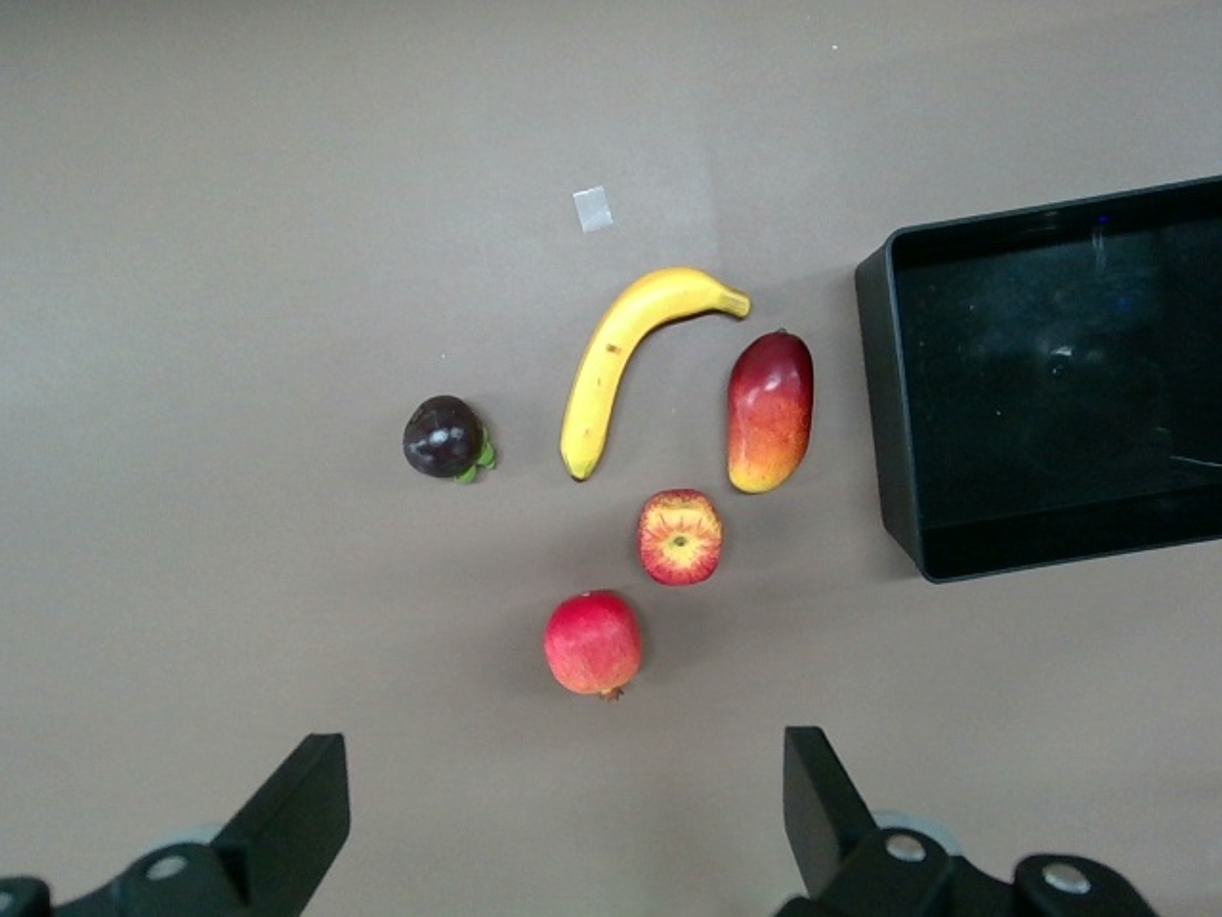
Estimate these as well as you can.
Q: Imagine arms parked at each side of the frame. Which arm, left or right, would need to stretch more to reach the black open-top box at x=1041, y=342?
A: left
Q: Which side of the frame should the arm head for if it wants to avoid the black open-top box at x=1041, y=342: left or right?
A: left
